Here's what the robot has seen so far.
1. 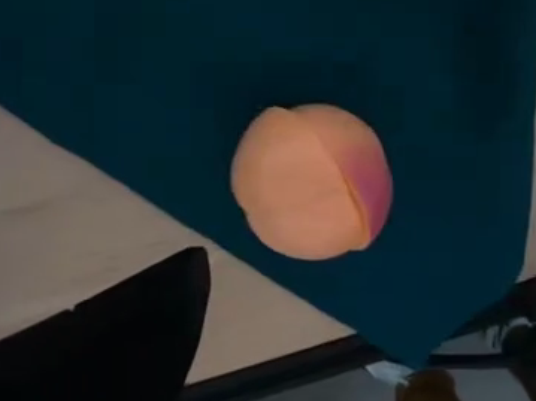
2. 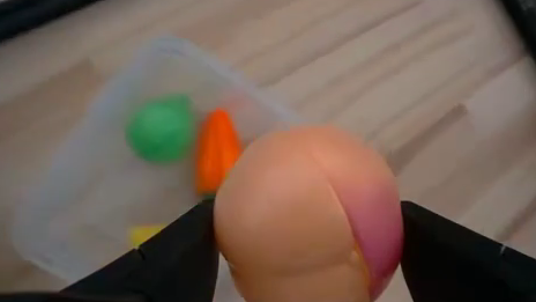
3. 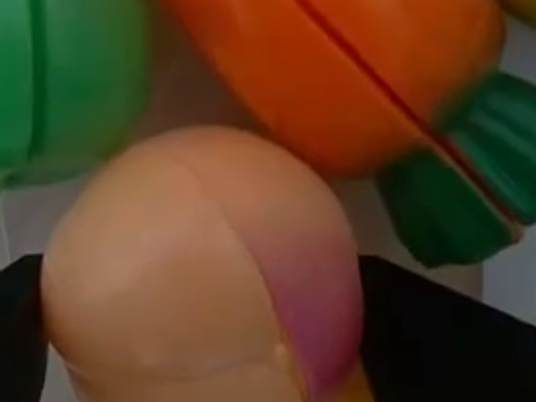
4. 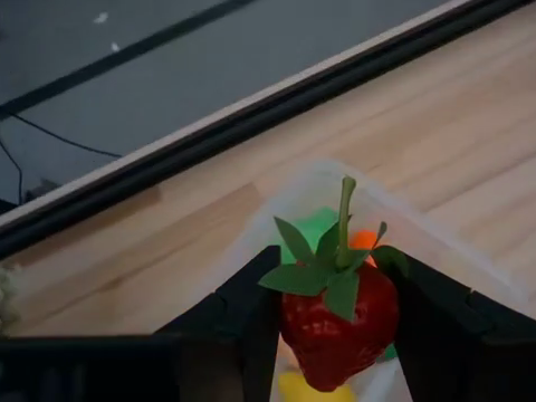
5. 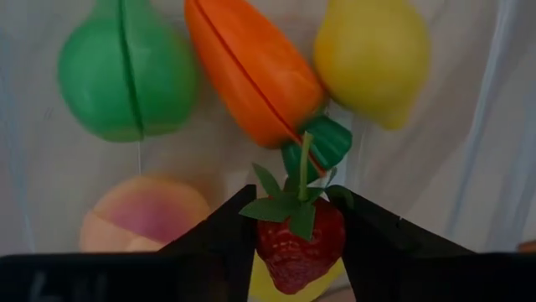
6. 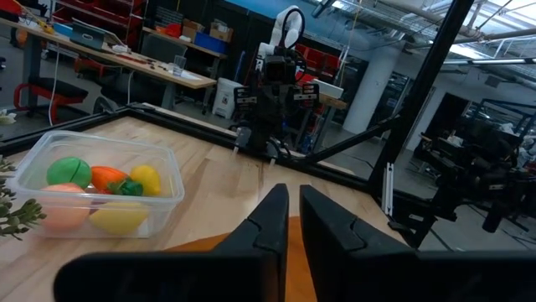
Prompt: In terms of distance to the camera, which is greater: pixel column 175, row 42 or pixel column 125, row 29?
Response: pixel column 125, row 29

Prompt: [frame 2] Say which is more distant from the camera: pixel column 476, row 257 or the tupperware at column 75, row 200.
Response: tupperware at column 75, row 200

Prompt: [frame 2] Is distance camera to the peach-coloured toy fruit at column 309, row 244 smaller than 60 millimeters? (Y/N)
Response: N.

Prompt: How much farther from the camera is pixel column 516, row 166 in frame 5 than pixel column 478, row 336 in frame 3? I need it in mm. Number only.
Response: 65

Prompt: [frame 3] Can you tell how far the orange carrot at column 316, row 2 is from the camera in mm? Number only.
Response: 73

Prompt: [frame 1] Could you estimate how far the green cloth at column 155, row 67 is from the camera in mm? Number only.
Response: 173

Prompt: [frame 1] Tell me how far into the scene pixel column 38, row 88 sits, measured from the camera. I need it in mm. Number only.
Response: 176

